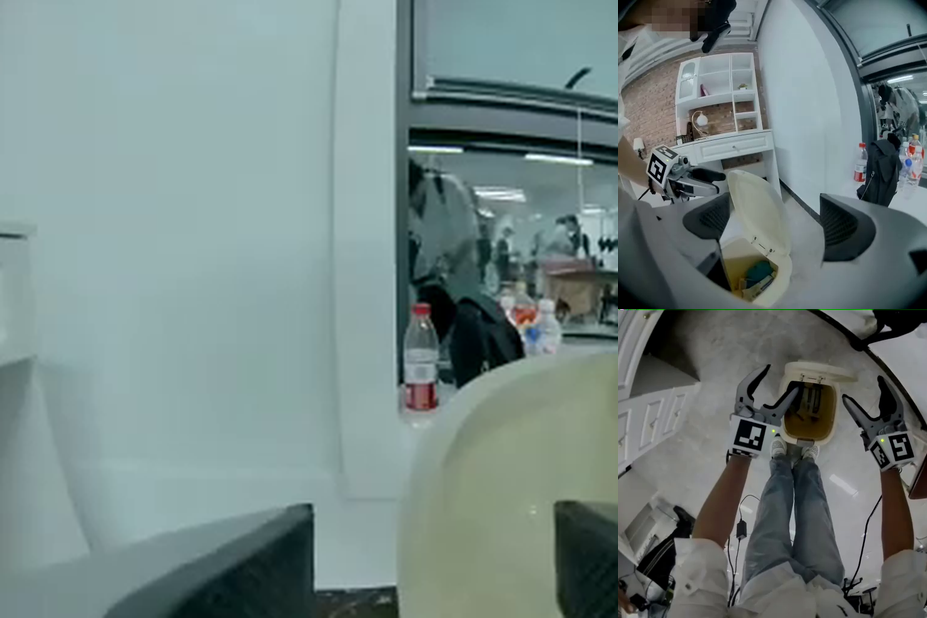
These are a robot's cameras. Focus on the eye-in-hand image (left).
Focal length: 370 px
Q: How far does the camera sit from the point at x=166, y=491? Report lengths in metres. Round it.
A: 0.67 m
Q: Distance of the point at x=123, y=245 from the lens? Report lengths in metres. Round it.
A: 0.64 m
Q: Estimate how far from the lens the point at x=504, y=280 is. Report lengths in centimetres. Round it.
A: 92 cm
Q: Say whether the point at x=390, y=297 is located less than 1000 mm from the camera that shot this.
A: yes
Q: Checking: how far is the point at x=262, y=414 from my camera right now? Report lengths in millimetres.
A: 613 mm
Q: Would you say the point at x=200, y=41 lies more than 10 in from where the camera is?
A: yes
